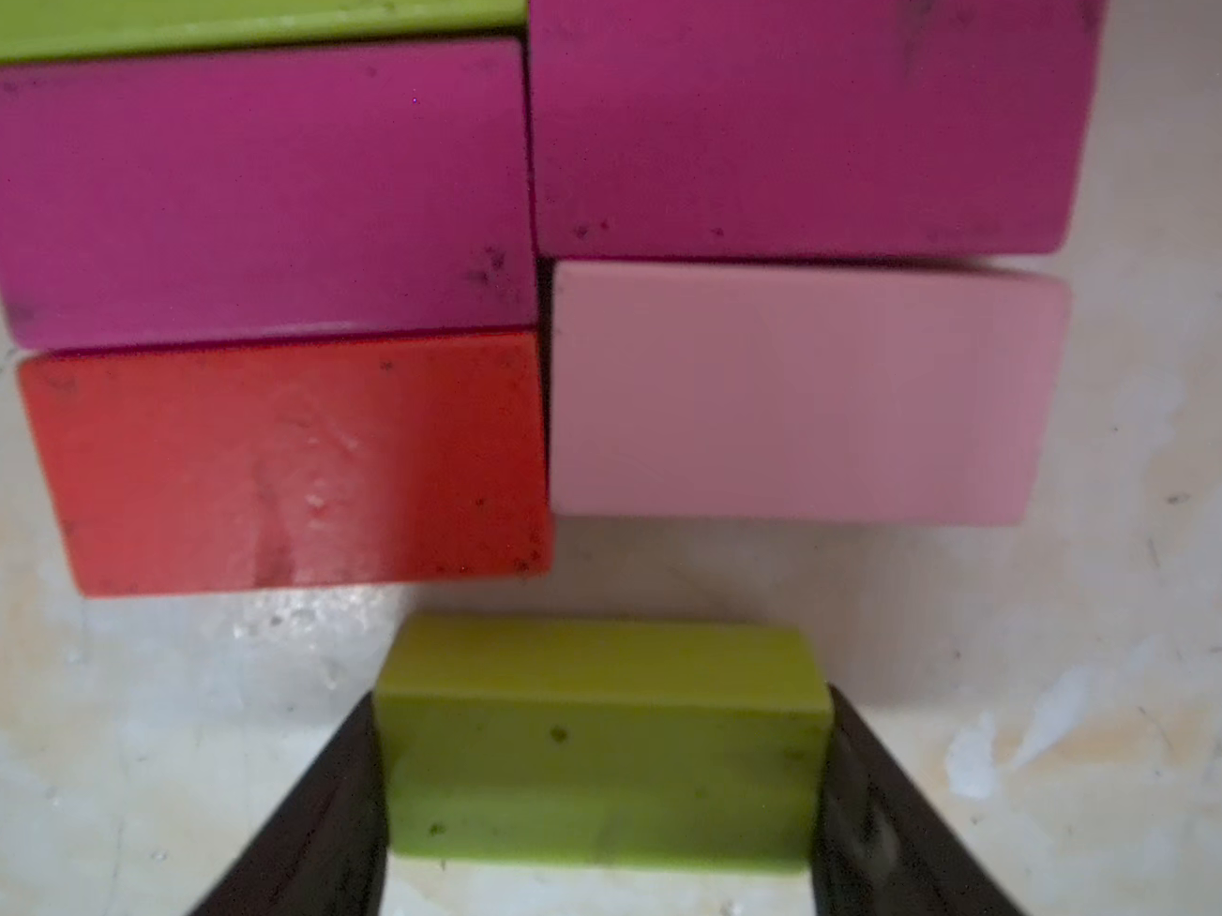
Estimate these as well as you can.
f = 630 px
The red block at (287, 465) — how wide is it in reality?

Approximately 3.0 centimeters

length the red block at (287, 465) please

Approximately 6.1 centimeters

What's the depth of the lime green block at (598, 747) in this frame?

Approximately 8.5 centimeters

